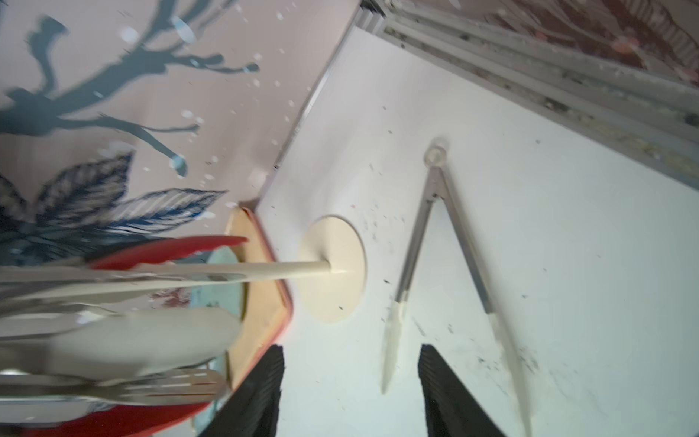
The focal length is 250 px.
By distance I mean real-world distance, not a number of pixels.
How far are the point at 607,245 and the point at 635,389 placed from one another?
0.09 m

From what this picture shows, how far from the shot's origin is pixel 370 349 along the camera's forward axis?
306 mm

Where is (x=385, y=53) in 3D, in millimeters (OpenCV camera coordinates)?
(51, -218, 351)

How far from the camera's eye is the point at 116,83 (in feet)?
1.15

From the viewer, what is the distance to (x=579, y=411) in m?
0.19

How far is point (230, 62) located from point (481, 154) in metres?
0.40

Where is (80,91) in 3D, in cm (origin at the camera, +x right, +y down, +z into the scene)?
(-36.5, -16.1, 33.5)

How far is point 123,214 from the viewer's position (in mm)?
463

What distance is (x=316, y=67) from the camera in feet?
1.54

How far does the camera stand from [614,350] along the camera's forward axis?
0.18 m

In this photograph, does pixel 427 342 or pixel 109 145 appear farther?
pixel 109 145

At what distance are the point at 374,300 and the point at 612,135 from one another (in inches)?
10.38

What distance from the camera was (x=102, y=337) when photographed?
5.43 inches

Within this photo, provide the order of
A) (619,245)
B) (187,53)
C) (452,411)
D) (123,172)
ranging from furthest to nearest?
(123,172), (187,53), (619,245), (452,411)

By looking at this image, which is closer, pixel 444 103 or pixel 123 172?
pixel 444 103

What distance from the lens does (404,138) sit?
312 millimetres

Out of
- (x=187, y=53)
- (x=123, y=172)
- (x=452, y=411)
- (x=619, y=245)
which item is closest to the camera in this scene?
(x=452, y=411)

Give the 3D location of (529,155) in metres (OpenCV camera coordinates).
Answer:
(0.163, -0.053, 0.226)

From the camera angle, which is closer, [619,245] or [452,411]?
[452,411]

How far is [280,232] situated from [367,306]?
21.8 centimetres

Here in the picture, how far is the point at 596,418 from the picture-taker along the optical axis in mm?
182

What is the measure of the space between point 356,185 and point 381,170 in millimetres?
44

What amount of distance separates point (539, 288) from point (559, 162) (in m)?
0.10
